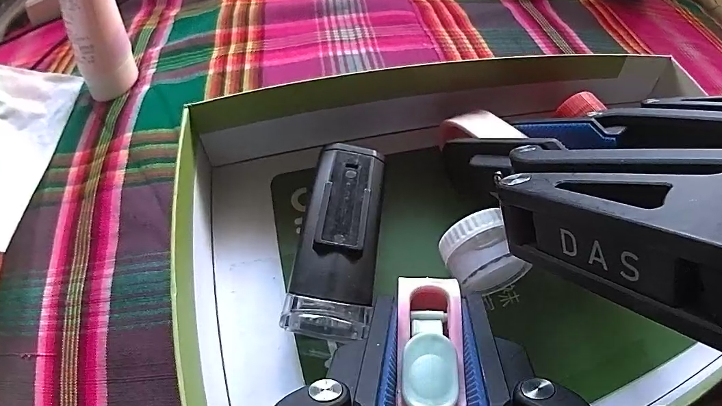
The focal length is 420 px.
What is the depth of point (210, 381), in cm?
10.0
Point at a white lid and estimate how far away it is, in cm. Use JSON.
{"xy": [473, 248], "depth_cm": 12.7}
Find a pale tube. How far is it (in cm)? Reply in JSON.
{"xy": [89, 9], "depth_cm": 14.0}
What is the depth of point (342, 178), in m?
0.139
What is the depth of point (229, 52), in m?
0.211
